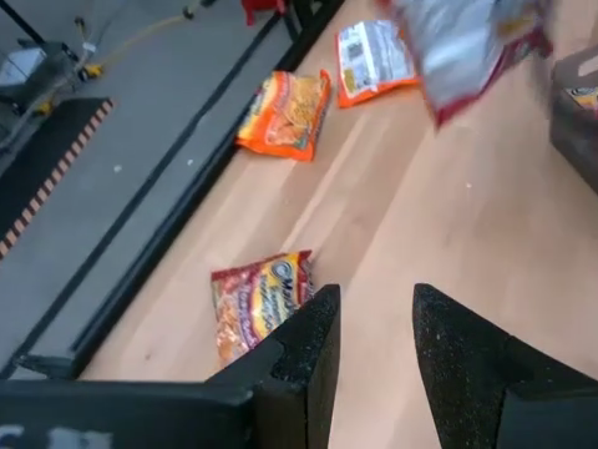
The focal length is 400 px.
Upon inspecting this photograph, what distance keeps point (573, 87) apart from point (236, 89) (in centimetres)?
194.8

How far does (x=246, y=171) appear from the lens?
1.789ft

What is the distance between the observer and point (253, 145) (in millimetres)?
539

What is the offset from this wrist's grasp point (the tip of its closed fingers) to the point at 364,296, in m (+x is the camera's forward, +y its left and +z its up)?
(0.287, -0.045, -0.051)

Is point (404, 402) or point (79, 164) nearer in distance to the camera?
point (404, 402)

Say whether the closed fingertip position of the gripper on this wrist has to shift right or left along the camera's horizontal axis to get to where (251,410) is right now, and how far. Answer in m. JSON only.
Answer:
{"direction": "left", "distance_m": 0.025}

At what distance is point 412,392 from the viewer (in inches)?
13.10

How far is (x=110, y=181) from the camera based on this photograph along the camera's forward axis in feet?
6.85

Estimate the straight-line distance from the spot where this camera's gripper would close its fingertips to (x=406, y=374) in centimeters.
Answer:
26.9

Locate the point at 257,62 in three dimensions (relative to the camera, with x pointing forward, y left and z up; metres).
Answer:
(2.182, 0.216, 0.859)

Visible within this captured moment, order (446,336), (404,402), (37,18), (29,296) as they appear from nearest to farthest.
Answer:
(446,336) < (404,402) < (29,296) < (37,18)

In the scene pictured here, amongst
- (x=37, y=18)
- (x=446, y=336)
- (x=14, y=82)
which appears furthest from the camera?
(x=37, y=18)

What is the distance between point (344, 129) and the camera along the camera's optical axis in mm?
525

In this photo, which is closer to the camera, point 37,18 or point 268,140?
point 268,140

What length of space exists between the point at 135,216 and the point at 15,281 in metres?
0.62

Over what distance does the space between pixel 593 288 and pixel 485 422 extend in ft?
1.13

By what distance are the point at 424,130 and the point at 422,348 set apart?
0.43 m

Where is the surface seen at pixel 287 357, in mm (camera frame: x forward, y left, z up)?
(66, 2, -22)

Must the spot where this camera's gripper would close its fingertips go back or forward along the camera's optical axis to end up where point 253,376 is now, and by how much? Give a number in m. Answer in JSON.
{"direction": "back", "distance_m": 0.047}

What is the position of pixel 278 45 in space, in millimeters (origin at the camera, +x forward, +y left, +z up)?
(2202, 105, 966)

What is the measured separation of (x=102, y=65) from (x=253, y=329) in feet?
9.56

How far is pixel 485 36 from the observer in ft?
0.62

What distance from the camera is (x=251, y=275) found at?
407 mm

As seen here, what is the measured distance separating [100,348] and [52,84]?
2876 millimetres

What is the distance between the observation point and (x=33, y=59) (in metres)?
2.77

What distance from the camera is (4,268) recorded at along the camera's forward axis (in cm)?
200.7
